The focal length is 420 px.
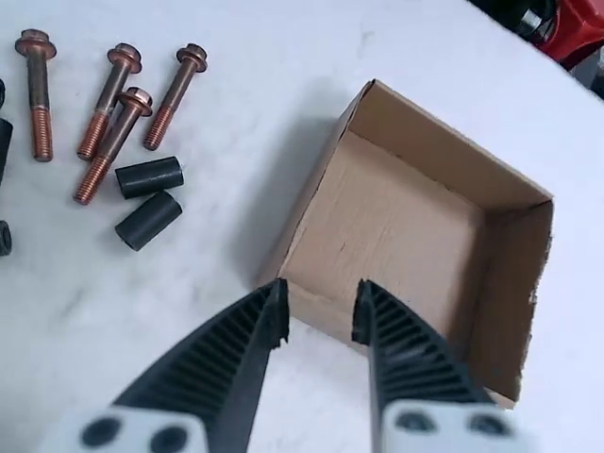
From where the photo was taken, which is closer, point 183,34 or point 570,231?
point 183,34

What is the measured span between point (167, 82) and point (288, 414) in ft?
0.710

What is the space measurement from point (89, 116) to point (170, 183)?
0.199ft

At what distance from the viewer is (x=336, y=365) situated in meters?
0.263

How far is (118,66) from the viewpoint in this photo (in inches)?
10.03

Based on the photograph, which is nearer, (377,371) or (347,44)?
(377,371)

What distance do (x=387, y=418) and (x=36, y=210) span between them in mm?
223

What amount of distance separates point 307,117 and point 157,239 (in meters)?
0.133

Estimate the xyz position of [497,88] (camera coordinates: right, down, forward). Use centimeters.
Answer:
(16.7, -12.3, 38.0)

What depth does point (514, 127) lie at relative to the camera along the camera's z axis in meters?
0.373

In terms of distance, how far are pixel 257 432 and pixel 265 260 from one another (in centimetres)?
9.7

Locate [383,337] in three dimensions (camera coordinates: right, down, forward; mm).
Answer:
(18, 27, 103)

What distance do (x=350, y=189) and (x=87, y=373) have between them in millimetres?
189

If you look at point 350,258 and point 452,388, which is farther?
point 350,258

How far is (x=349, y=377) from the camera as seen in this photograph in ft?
0.868

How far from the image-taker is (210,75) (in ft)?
0.927

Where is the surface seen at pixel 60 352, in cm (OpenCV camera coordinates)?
(-12.6, 6.3, 21.5)

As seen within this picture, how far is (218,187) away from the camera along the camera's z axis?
0.265 meters

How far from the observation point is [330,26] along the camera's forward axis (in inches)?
13.06

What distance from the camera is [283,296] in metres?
0.127

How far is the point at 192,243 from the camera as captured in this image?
25.1 cm

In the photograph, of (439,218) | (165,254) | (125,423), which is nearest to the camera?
(125,423)

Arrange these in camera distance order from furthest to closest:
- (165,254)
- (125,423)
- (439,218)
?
(439,218) → (165,254) → (125,423)
